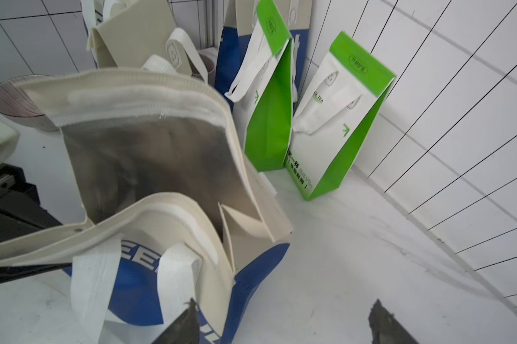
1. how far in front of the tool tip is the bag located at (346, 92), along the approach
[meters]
Looks like 0.300 m.
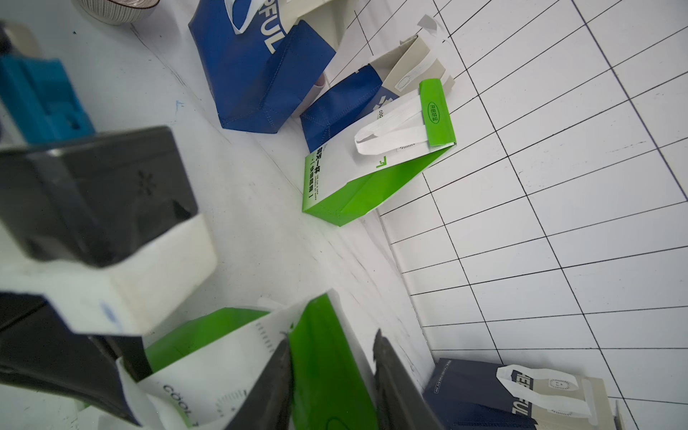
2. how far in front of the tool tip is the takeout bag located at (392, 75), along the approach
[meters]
Looks like 0.391 m.
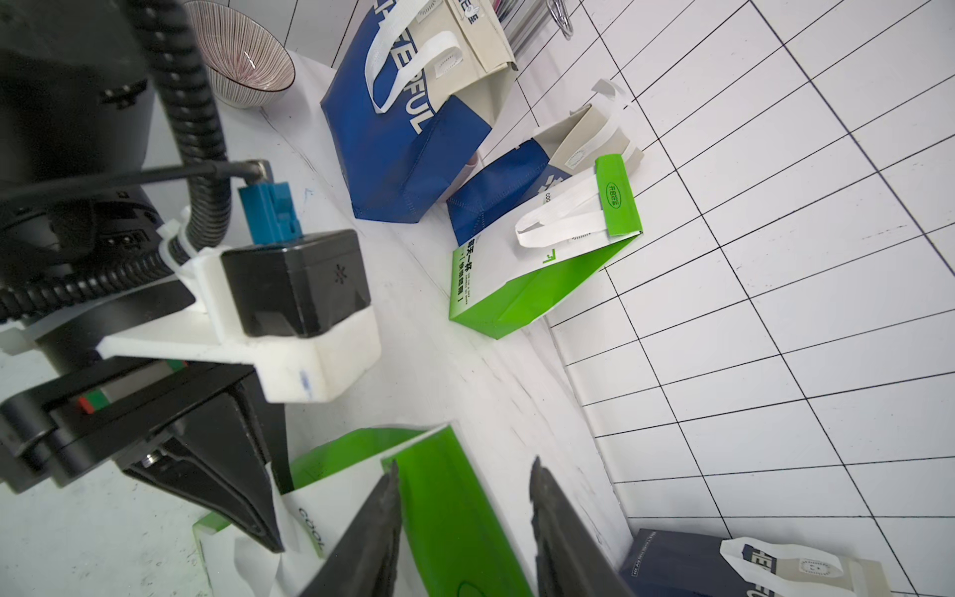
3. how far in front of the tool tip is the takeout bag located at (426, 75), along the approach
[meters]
Looks like 0.348 m.
